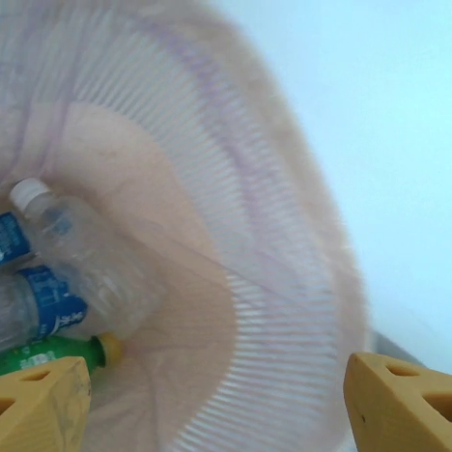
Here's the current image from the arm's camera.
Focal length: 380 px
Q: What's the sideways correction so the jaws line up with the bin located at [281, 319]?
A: About 43 mm right.
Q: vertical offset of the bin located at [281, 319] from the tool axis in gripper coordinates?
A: Go 83 mm down.
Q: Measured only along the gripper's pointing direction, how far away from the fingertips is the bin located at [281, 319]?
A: 127 mm forward.
